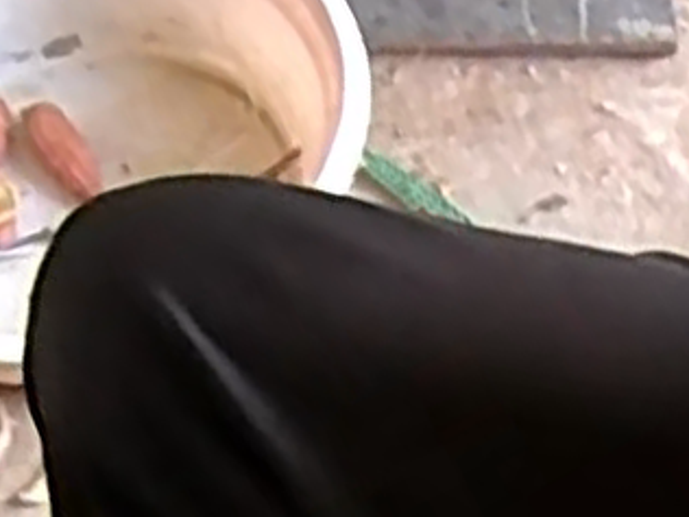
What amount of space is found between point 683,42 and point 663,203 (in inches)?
5.52

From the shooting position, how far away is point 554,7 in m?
1.01

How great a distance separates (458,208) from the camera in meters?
0.94

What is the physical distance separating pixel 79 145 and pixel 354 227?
0.57 metres

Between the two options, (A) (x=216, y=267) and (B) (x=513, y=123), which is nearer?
(A) (x=216, y=267)

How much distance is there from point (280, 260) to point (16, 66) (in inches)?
24.74

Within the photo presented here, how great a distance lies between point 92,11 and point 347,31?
212 mm

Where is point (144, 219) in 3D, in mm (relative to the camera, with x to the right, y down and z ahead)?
(-56, -11, 425)

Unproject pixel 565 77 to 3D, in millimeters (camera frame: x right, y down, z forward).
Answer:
(151, -123, 994)

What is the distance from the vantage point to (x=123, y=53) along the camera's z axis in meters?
1.00

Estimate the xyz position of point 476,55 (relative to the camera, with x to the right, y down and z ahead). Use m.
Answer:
(0.090, -0.138, 1.000)

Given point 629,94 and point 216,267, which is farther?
point 629,94

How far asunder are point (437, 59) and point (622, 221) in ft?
0.57

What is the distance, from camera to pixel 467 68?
0.99 m

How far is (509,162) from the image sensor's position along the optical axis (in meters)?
0.96

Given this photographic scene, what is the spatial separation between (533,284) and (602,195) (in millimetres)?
544

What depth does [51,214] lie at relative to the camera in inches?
35.80

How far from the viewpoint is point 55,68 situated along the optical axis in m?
1.00

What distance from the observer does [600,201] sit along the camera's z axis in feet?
3.05

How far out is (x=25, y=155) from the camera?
3.034 feet
